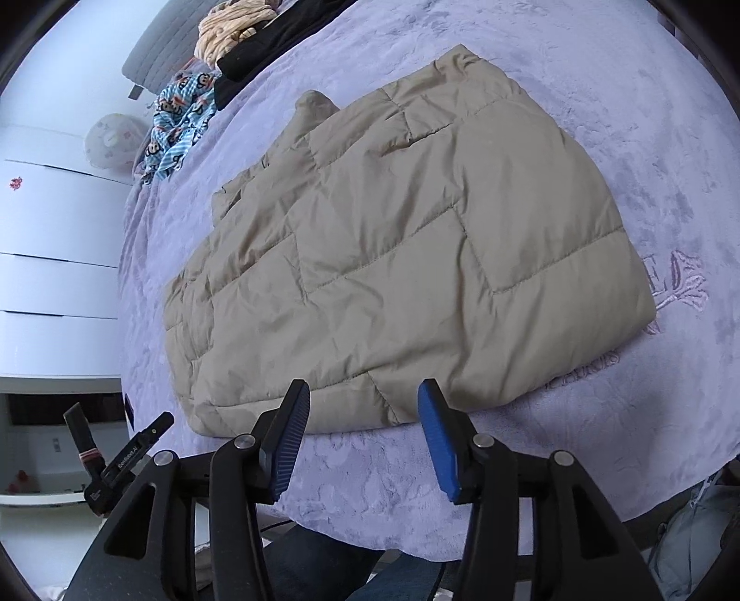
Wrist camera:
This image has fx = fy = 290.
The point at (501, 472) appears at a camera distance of 0.061 m.
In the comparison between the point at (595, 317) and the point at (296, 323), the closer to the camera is the point at (595, 317).
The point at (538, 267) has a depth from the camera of 0.136 m.
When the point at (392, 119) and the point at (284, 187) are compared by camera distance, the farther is the point at (284, 187).
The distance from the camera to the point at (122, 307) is 0.844 m.
